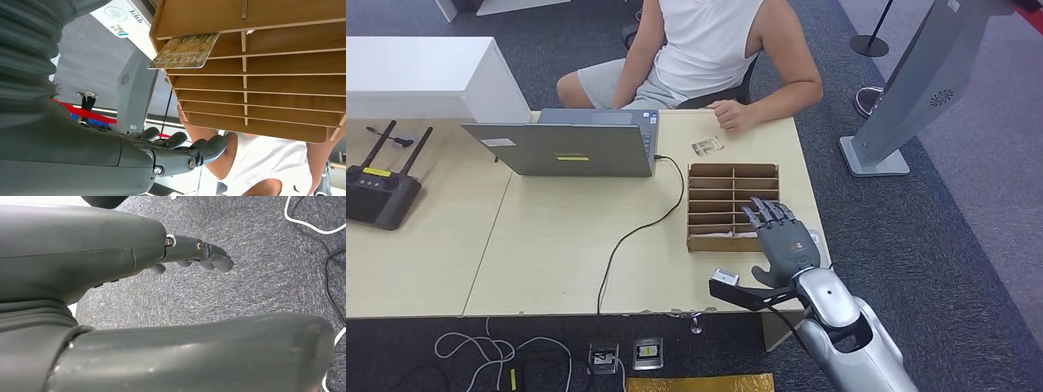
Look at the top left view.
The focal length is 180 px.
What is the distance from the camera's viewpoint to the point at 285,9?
14.9 cm

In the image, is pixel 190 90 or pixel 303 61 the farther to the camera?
pixel 190 90

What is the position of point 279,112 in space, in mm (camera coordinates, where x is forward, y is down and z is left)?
(232, 16, -143)

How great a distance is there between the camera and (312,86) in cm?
18.6

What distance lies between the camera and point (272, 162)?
645mm

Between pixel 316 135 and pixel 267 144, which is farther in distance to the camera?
pixel 267 144

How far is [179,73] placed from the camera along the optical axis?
0.24 m

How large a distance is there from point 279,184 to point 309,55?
663mm

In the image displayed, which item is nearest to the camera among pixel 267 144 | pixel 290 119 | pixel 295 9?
pixel 295 9

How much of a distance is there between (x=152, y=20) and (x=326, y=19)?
0.20 m

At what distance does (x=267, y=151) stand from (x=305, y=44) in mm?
589

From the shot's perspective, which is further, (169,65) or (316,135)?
(316,135)

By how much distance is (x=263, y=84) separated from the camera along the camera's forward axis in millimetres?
209

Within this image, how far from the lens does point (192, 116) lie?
31.0 centimetres

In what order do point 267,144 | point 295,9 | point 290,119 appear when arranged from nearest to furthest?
point 295,9
point 290,119
point 267,144

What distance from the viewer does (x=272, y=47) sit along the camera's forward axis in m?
0.17

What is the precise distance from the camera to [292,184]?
66.4 centimetres

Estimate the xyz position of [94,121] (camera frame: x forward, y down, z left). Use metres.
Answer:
(1.341, 0.164, 0.598)

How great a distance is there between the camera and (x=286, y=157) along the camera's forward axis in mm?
652

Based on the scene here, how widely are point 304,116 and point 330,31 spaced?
4.19 inches

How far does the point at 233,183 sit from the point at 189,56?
2.133 feet

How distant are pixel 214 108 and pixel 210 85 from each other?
0.04 meters

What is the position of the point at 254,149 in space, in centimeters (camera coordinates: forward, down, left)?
(64.2, 18.1, -30.1)
